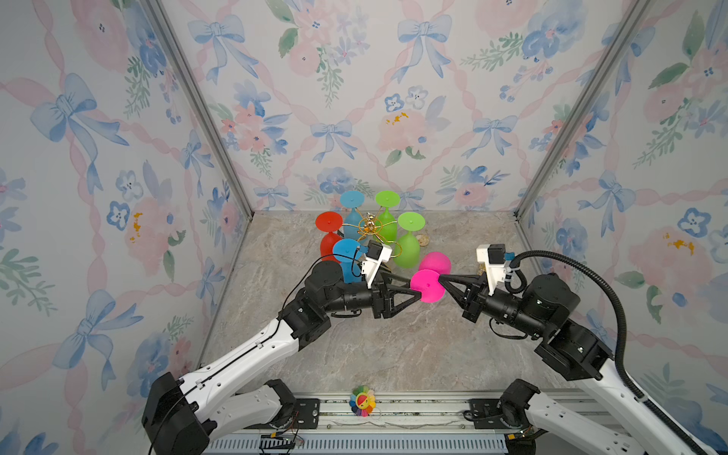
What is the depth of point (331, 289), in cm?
51.4
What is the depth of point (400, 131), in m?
0.986
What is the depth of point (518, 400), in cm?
65.5
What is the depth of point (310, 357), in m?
0.856
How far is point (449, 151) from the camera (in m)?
1.047
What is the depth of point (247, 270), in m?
1.052
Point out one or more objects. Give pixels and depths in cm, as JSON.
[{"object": "rainbow flower toy", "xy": [362, 401], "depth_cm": 76.8}]
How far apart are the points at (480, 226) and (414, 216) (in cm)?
51.6
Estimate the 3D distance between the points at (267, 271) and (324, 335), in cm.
57.2
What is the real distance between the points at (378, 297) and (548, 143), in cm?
90.7
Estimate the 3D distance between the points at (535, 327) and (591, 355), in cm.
8.4
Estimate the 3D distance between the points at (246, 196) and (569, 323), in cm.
117.1
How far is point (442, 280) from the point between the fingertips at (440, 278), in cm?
0.8
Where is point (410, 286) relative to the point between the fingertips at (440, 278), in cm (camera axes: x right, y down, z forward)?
-5.9, 2.2, 3.0
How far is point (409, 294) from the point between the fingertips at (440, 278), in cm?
7.9
